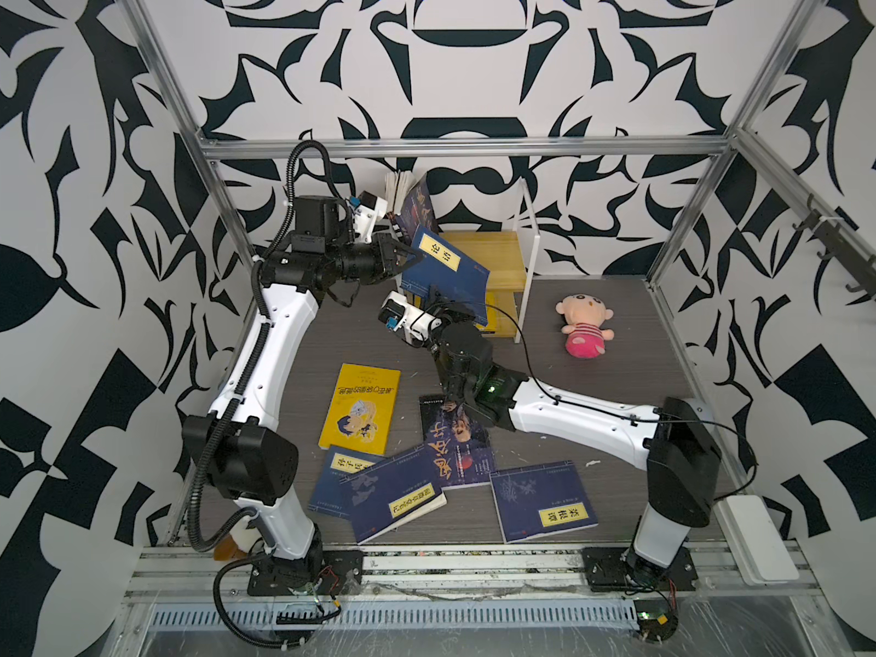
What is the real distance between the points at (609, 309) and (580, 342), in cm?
15.8
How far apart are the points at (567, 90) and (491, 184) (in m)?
0.267
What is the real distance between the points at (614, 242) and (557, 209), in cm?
21.5
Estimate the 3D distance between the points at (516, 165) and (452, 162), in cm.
15.6
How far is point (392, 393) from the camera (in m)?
0.987
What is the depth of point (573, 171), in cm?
103.2
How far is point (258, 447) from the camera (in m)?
0.435
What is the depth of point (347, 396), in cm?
97.4
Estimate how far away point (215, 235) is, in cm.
106.4
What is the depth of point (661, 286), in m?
1.277
